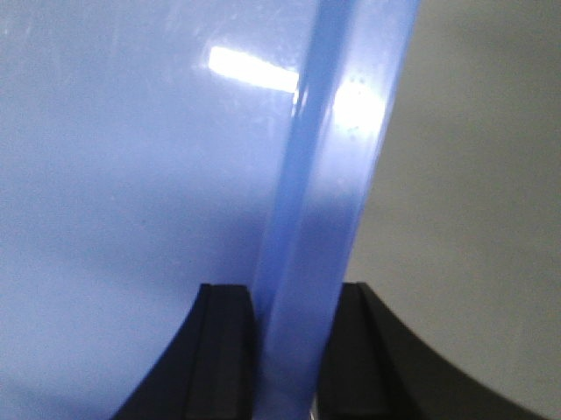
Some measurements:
Need to know if pixel (21, 389) is further from the camera than pixel (116, 58). (Y/N)
Y
Give the depth of pixel (293, 387) relative to the camera. Give it in millimeters. Reply in plain English.
Maybe 94 millimetres.
Quick one: how much further out is pixel (100, 347) than pixel (294, 280), in millimeters? Reply in plain English.
It's 58 millimetres farther away.
How far is pixel (145, 190) from where the picture was taken, in millimeters? Reply in plain English.
Looks like 141 millimetres.
depth of pixel (202, 83)
Give it in millimeters. Reply in plain English.
Roughly 132 millimetres from the viewpoint.
Based on this photo, what's the distance between pixel (145, 190) and pixel (21, 389), in millimeters? Reply in plain English.
Just about 88 millimetres.
